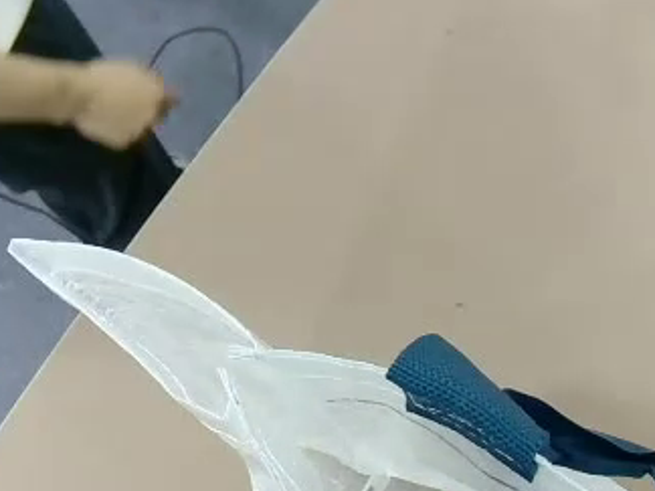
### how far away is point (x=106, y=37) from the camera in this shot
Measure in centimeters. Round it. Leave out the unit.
165

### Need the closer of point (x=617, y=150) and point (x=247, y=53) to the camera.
point (x=617, y=150)

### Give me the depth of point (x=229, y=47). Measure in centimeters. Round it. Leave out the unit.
158

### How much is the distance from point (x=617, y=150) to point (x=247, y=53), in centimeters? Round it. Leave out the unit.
123

